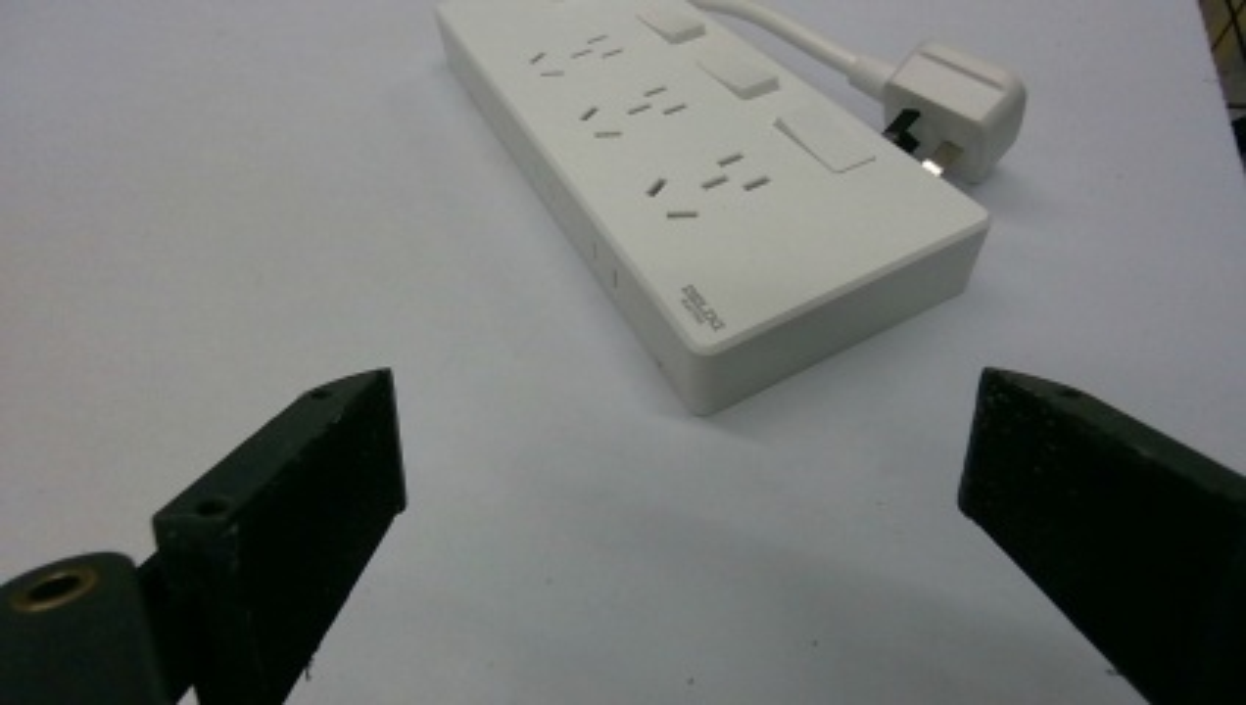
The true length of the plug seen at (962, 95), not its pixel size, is 3.9 cm.
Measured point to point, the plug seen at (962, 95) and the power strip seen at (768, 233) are 7.3 cm apart.
